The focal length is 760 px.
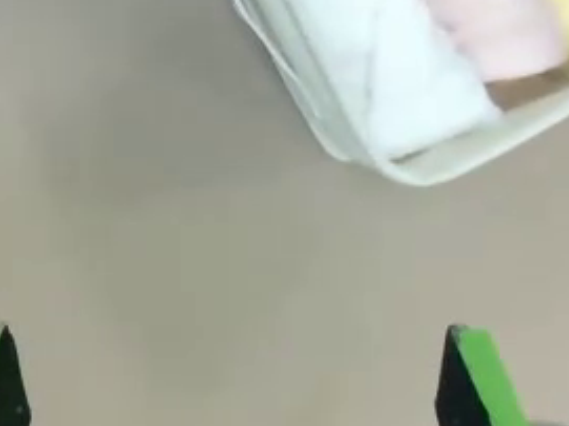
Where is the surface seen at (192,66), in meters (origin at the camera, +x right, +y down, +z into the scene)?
(-0.055, -0.088, 0.446)

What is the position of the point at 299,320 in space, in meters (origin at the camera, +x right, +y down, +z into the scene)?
(0.010, 0.069, 0.489)

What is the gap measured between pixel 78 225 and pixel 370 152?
0.208 m

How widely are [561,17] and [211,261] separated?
25.4cm

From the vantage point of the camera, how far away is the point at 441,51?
37.5 centimetres

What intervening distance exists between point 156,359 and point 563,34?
316 mm

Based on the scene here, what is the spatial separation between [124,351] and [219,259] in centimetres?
8.5

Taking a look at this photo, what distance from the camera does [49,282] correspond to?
0.457 m

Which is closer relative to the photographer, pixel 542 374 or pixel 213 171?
pixel 213 171

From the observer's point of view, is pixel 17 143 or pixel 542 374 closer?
pixel 17 143

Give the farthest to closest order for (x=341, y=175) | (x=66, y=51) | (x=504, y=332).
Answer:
1. (x=504, y=332)
2. (x=341, y=175)
3. (x=66, y=51)

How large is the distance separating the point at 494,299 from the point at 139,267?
240mm

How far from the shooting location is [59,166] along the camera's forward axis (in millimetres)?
444

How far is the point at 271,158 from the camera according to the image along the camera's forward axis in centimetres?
46.5

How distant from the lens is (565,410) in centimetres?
54.2

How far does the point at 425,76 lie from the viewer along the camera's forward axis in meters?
0.372

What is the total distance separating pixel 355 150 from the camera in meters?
0.366

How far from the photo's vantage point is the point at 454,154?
13.82 inches

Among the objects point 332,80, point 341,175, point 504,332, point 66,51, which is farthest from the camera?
point 504,332

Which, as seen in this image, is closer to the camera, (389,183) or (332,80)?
(332,80)

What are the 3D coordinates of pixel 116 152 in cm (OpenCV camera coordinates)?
(-10.1, -3.6, 44.8)

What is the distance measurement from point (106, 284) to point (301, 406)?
15.4 centimetres

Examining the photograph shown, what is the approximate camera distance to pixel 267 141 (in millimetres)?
463
